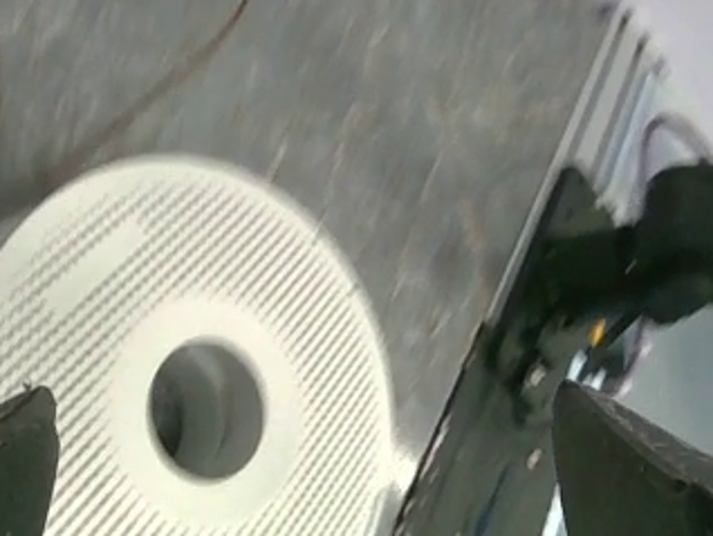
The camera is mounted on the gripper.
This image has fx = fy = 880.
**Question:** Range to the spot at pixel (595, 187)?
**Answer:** About 697 mm

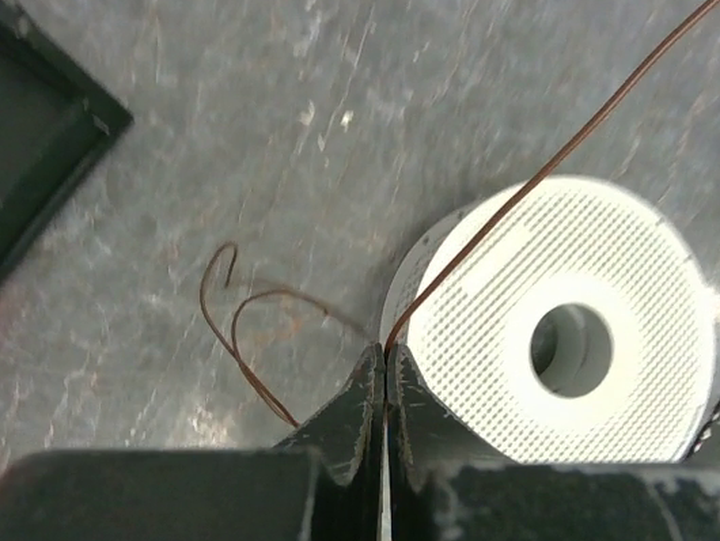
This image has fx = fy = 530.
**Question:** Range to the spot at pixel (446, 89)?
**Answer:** About 358 mm

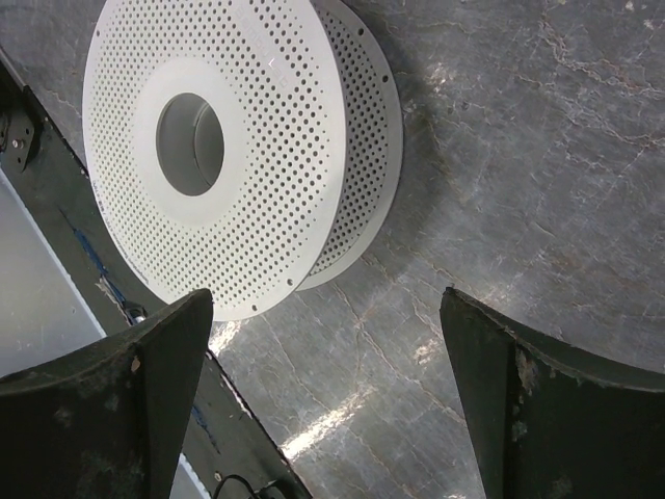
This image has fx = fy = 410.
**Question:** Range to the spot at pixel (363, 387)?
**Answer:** About 271 mm

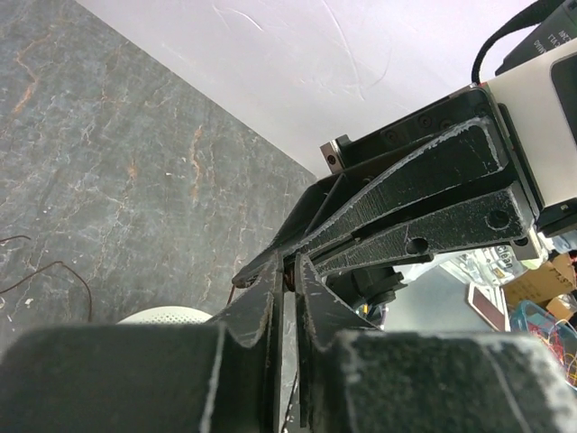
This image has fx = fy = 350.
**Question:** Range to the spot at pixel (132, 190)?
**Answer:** About 530 mm

